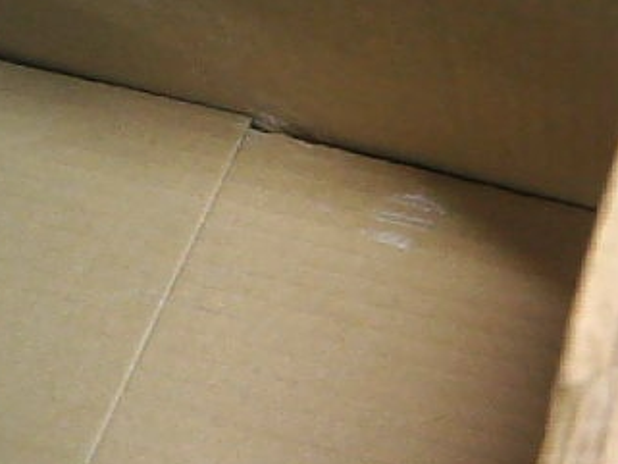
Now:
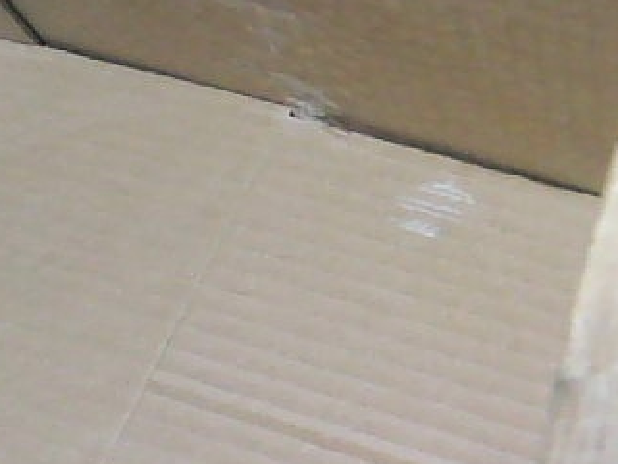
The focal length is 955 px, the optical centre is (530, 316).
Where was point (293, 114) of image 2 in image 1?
[254, 125]
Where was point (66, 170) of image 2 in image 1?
[16, 188]
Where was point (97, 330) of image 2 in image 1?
[61, 353]
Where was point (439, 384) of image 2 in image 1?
[420, 394]
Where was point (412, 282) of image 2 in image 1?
[387, 292]
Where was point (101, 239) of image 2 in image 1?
[58, 259]
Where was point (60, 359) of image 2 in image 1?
[23, 385]
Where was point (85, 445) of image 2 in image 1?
out of view
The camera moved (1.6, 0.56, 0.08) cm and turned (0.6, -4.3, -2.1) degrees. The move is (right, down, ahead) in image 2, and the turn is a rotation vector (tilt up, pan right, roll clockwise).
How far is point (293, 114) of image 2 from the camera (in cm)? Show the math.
Same point in image 1: (254, 125)
Lens distortion: small
With the camera's turn undone = (254, 125) rotated by (-0.6, 4.3, 2.1) degrees = (337, 130)
Shift in x = 337 − 293 = 44 px
Pixels from centre = 337 − 530 = -193 px
Depth = (focal length × move right − pixels from centre × move ahead) / shift = (955 × 1.6 − (-193) × 0.08) / 44 = (1528 − (-15.44)) / 44 = 1543.44 / 44 = 35.1 cm
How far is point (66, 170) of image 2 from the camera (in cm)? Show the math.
Same point in image 1: (16, 188)
Lens distortion: small
With the camera's turn undone = (16, 188) rotated by (-0.6, 4.3, 2.1) degrees = (110, 186)
Shift in x = 110 − 66 = 44 px
Pixels from centre = 110 − 530 = -420 px
Depth = (focal length × move right − pixels from centre × move ahead) / shift = (955 × 1.6 − (-420) × 0.08) / 44 = (1528 − (-33.6)) / 44 = 1561.6 / 44 = 35.5 cm
